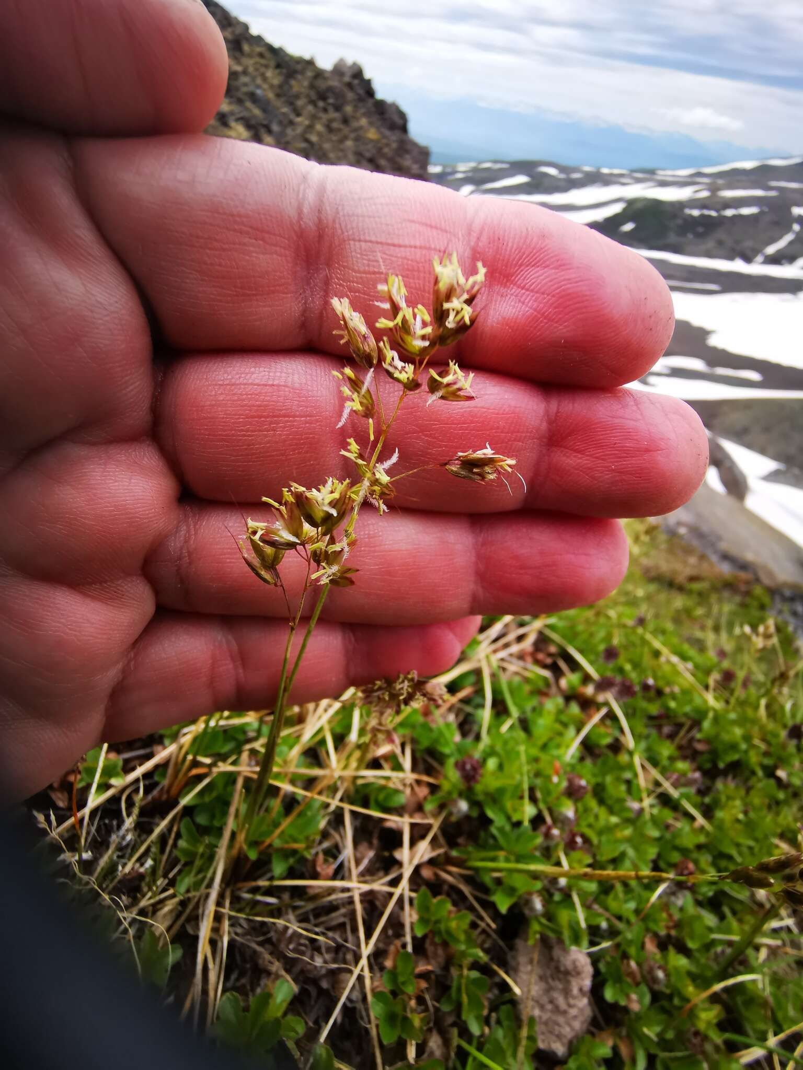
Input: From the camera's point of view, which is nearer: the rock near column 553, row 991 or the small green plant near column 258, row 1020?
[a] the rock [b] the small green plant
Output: [b]
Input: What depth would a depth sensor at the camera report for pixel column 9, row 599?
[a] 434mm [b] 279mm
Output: [b]
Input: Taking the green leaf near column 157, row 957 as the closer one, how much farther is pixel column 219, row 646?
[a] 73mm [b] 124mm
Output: [a]
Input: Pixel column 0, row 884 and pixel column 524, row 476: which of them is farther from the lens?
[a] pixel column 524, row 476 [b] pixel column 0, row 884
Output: [a]
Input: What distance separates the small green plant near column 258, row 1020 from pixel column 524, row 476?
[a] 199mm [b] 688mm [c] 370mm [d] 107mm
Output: [a]
